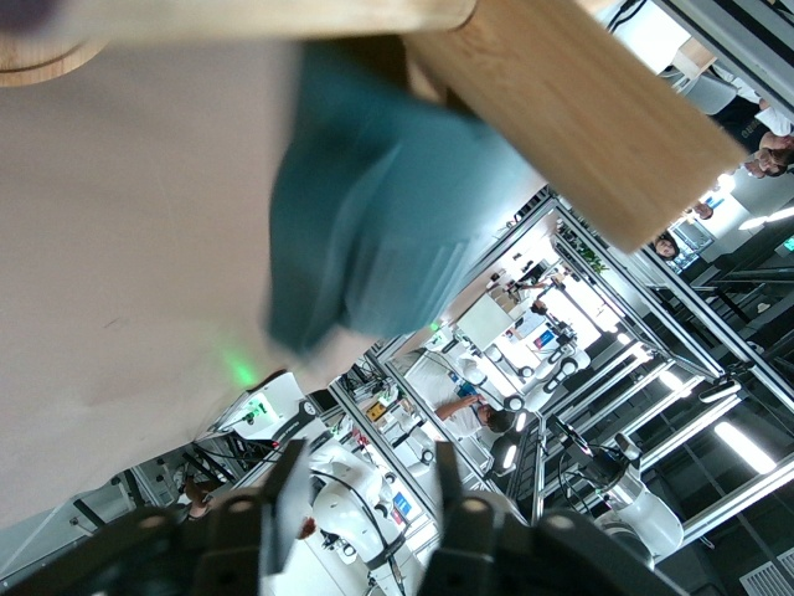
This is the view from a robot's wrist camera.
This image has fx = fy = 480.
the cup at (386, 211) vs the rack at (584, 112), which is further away The cup, I'd say.
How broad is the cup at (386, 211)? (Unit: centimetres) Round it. It measures about 6 centimeters.
